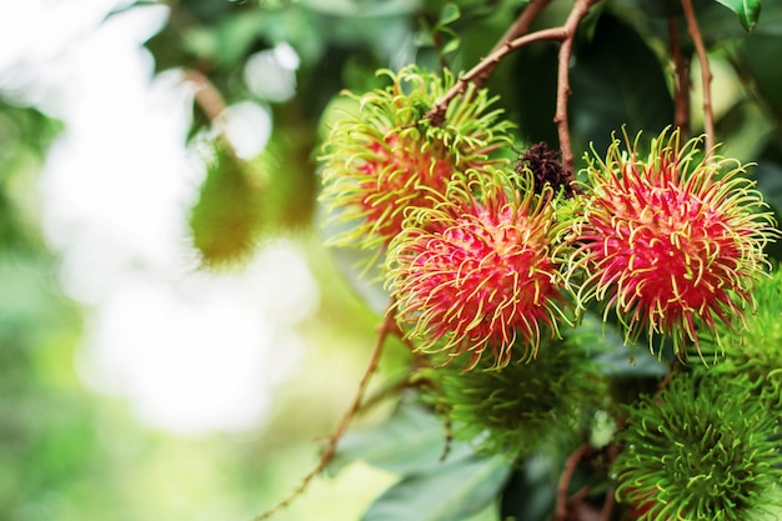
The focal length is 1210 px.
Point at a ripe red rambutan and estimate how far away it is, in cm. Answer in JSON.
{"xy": [670, 239], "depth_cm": 34.5}
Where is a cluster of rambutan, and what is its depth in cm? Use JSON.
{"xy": [531, 228], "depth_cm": 35.6}
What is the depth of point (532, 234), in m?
0.356
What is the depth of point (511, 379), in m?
0.392
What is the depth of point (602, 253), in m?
0.350
